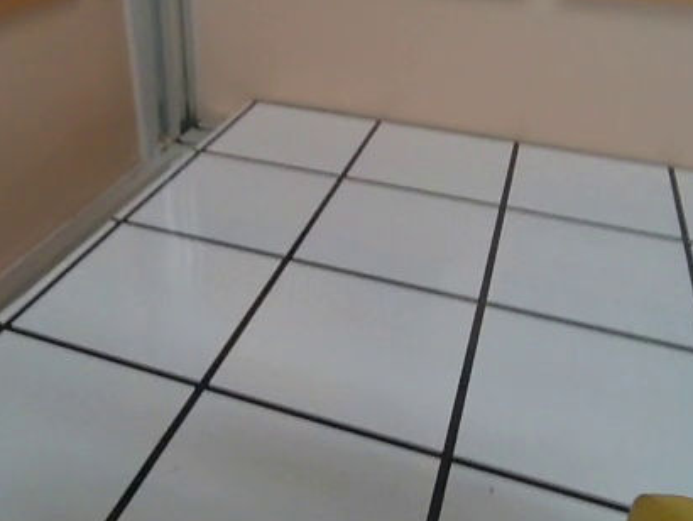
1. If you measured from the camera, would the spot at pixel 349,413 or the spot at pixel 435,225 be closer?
The spot at pixel 349,413
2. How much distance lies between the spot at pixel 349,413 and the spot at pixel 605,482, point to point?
About 4 inches
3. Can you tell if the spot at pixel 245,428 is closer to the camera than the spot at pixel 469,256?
Yes
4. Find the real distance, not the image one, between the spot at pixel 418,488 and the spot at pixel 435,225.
About 7 inches
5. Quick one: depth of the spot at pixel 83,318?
About 12 inches
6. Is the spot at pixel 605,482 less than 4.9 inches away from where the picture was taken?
No
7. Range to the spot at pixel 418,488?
About 9 inches
